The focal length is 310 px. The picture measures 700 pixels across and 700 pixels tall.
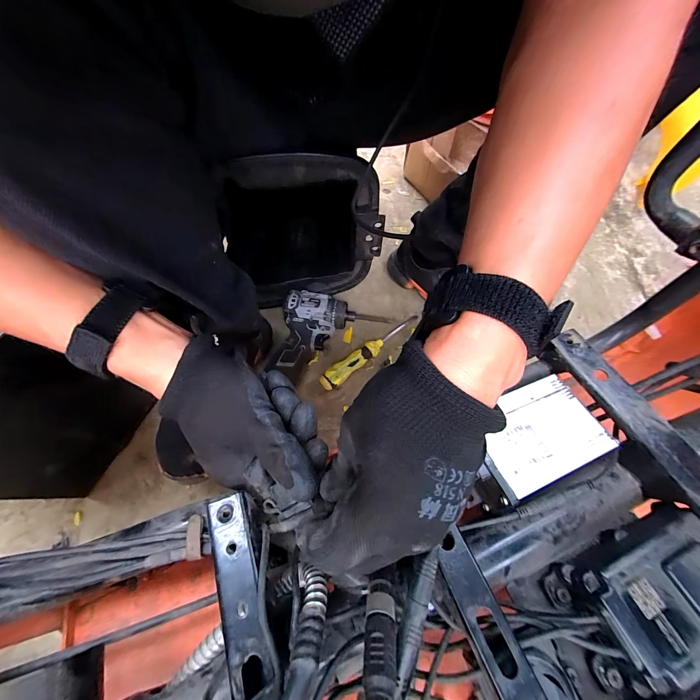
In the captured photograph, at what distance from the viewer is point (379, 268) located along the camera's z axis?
58.7 centimetres

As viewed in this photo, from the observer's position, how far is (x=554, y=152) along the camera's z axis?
0.15 m

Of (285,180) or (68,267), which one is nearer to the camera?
(68,267)

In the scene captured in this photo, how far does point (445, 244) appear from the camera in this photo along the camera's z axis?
0.41 m

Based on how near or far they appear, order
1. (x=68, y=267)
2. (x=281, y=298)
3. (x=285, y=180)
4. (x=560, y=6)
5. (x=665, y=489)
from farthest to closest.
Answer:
(x=281, y=298) → (x=285, y=180) → (x=665, y=489) → (x=68, y=267) → (x=560, y=6)

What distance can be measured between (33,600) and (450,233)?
0.50 metres

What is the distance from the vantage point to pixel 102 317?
191 mm

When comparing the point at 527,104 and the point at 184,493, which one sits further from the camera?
the point at 184,493

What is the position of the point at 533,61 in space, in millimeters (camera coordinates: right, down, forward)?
(97, -152, 161)

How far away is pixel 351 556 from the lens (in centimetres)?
14.5

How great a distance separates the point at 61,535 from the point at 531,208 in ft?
2.00

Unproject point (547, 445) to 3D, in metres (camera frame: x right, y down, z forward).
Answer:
(0.144, 0.070, 0.223)

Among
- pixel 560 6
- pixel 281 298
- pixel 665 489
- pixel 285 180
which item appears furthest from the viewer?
pixel 281 298

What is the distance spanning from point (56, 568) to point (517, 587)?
290mm

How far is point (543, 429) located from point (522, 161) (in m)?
0.18

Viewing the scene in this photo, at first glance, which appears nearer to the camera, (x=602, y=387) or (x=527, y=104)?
(x=527, y=104)

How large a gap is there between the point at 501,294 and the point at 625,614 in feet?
0.66

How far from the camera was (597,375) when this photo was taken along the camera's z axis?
0.25 metres

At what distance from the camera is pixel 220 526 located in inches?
7.36

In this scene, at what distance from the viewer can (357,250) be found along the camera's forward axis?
483 mm

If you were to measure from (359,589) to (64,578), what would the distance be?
17.6 cm

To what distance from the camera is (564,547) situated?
0.698 feet

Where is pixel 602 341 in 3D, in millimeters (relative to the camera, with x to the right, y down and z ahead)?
(235, -8, 283)
